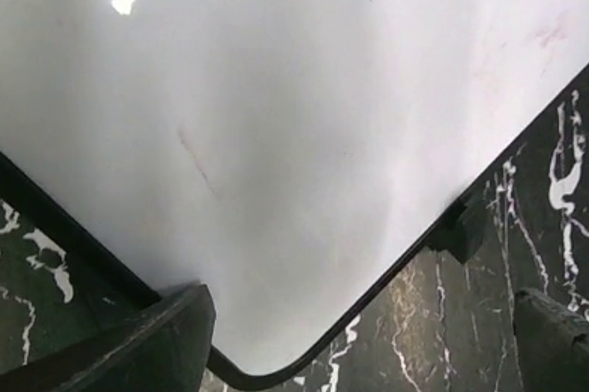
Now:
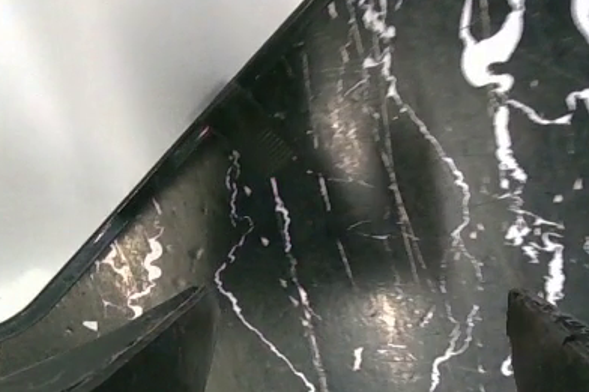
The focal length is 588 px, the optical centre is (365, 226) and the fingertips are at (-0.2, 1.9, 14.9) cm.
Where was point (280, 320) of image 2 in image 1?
[431, 375]
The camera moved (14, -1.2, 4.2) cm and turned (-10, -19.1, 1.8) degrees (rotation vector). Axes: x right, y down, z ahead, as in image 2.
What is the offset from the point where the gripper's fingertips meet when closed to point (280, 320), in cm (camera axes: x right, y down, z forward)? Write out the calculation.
In image 1: (431, 375)
Lens distortion: small
With the camera's turn undone = (431, 375) rotated by (10, 19.1, -1.8) degrees = (644, 272)
Disparity in x = 644 - 280 = 364 px
Pixels from centre = 644 - 365 = 279 px
Depth = (focal length · move right - pixels from centre · move ahead) / disparity = (588 · 14 - 279 · 4.2) / 364 = (8232 - 1171.8) / 364 = 7060.2 / 364 = 19.4 cm
Right of the camera = (x - centre x) · depth / focal length = (280 - 365) · 19.4 / 588 = -2.8 cm
Down from the camera = (y - centre y) · depth / focal length = (320 - 226) · 19.4 / 588 = 3.1 cm
Offset = (right, down, depth) - fingertips = (-2.8, 3.1, 19.4) - (-0.2, 1.9, 14.9) = (-2.6, 1.2, 4.5) cm
Between the fingers? no
